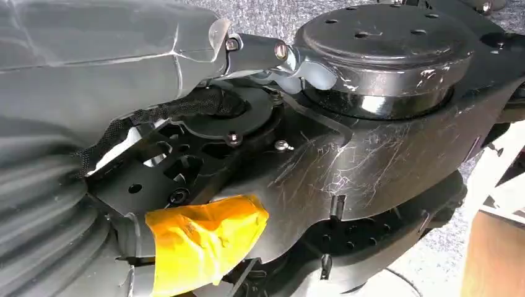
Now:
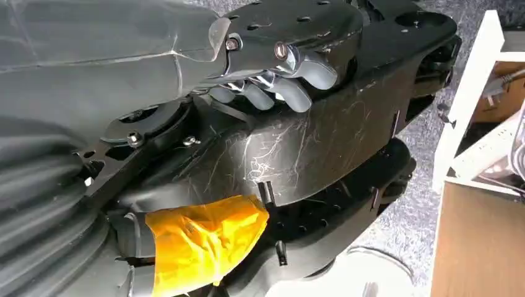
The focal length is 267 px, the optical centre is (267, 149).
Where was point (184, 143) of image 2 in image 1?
[277, 147]
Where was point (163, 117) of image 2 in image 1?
[259, 118]
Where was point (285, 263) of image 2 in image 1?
[326, 277]
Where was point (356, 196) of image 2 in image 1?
[406, 218]
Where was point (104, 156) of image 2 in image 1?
[201, 153]
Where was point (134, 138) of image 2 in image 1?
[234, 137]
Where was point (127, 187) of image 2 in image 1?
[222, 188]
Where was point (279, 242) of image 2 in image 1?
[325, 256]
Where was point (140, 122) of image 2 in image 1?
[234, 121]
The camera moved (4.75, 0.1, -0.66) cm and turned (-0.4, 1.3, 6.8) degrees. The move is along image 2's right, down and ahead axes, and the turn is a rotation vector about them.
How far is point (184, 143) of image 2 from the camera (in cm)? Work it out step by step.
Same point in image 1: (277, 147)
Lens distortion: small
Corrected for the turn = (277, 147) rotated by (0.4, -1.3, -6.8) degrees = (271, 144)
Shift in x = 271 - 184 = 87 px
Pixels from centre = 271 - 267 = 4 px
Depth = (focal length * move right - pixels from centre * move ahead) / shift = (267 * 4.75 - 4 * (-0.66)) / 87 = (1268.25 - (-2.64)) / 87 = 1270.89 / 87 = 14.6 cm
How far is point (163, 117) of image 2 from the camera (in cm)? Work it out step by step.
Same point in image 1: (259, 118)
Lens distortion: small
Corrected for the turn = (259, 118) rotated by (0.4, -1.3, -6.8) degrees = (249, 118)
Shift in x = 249 - 163 = 86 px
Pixels from centre = 249 - 267 = -18 px
Depth = (focal length * move right - pixels from centre * move ahead) / shift = (267 * 4.75 - (-18) * (-0.66)) / 86 = (1268.25 - 11.88) / 86 = 1256.37 / 86 = 14.6 cm
